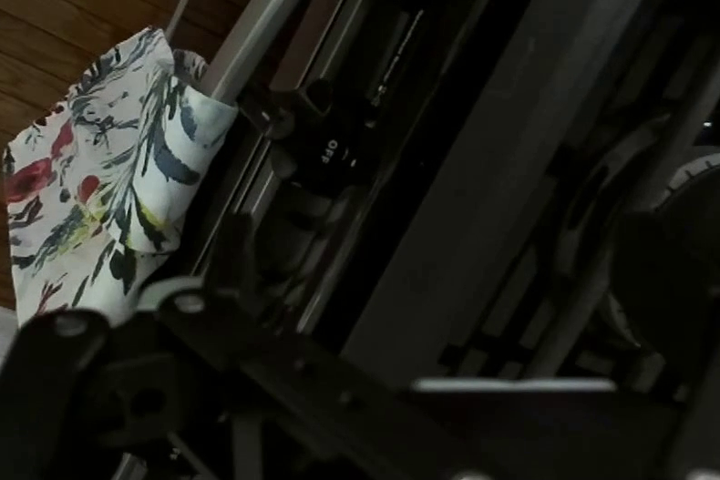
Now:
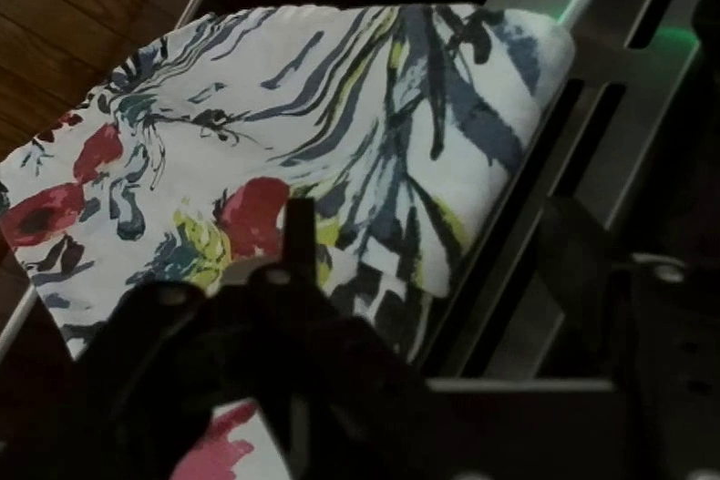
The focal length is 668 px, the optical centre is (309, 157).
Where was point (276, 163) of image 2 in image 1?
[102, 166]
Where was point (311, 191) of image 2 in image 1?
[105, 187]
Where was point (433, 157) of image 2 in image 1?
[142, 175]
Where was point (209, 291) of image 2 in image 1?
[78, 240]
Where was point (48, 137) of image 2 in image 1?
[43, 121]
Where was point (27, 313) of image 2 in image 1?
hidden
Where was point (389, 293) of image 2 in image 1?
[116, 251]
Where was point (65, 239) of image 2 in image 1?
[35, 198]
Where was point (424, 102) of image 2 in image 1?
[148, 139]
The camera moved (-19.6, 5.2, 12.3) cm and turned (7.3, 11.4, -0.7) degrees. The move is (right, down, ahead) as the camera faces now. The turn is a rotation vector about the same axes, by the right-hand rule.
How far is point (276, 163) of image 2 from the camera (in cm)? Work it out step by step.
Match in image 1: (102, 166)
Lens distortion: small
With the camera's turn undone = (102, 166) rotated by (-7.3, -11.4, 0.7) degrees = (-59, 253)
Shift in x = -59 - 276 = -335 px
Pixels from centre = -59 - 309 = -368 px
Depth = (focal length * move right - pixels from centre * move ahead) / shift = (668 * (-19.6) - (-368) * 12.3) / (-335) = (-13092.8 - (-4526.4)) / (-335) = -8566.4 / (-335) = 25.6 cm
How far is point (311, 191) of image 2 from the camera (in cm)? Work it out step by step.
Match in image 1: (105, 187)
Lens distortion: small
With the camera's turn undone = (105, 187) rotated by (-7.3, -11.4, 0.7) degrees = (-57, 276)
Shift in x = -57 - 311 = -368 px
Pixels from centre = -57 - 309 = -366 px
Depth = (focal length * move right - pixels from centre * move ahead) / shift = (668 * (-19.6) - (-366) * 12.3) / (-368) = (-13092.8 - (-4501.8)) / (-368) = -8591 / (-368) = 23.3 cm
